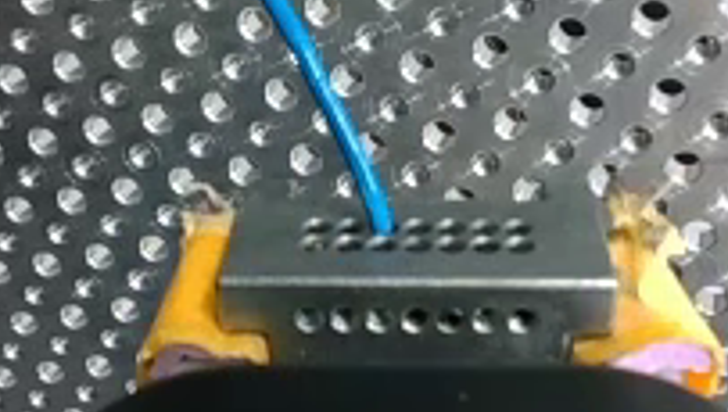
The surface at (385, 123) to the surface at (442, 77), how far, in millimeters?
It comes to 22 millimeters.
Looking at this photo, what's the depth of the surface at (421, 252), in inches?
Somewhere near 4.8 inches.
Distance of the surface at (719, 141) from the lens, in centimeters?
26.0 centimeters from the camera.
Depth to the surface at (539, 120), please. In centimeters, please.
That's 27.2 centimeters.
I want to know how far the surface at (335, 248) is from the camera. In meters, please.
Close to 0.123 meters.
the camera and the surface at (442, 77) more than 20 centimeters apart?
Yep
